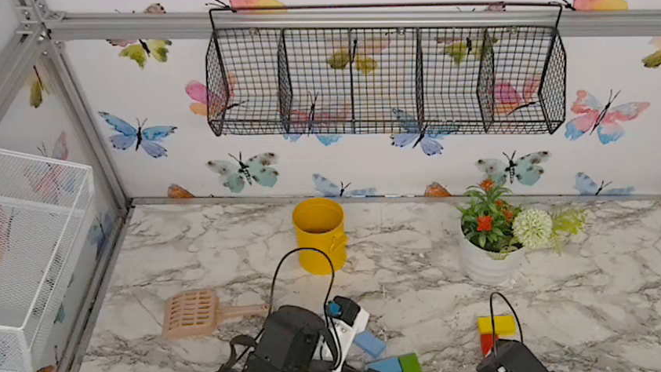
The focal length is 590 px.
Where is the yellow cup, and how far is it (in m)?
(321, 229), 1.057 m
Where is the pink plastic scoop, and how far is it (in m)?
(189, 313), 1.037 m
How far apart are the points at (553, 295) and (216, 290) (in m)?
0.620
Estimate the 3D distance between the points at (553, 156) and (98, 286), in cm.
94.3
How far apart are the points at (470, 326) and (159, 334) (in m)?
0.545
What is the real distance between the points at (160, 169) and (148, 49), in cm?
27.5
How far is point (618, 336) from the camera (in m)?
1.032
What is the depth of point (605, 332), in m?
1.034
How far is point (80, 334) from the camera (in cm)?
109.0
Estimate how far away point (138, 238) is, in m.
1.173
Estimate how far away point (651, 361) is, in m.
0.997
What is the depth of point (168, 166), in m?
1.209
